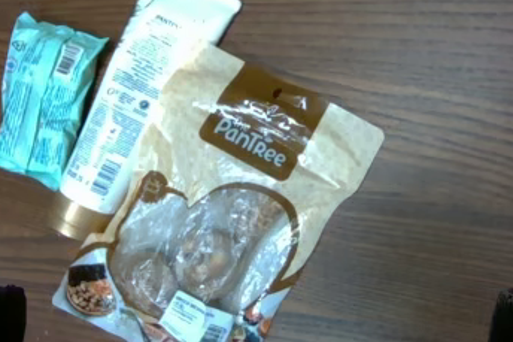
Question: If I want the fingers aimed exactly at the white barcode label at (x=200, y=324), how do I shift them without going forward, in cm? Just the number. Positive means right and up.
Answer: (-3.8, -19.0)

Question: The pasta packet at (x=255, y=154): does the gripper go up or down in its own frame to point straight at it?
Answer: down

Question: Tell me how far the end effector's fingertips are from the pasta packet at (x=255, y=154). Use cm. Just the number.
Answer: 23.9

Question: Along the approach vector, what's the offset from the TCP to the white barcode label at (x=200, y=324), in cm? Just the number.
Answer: 18.2

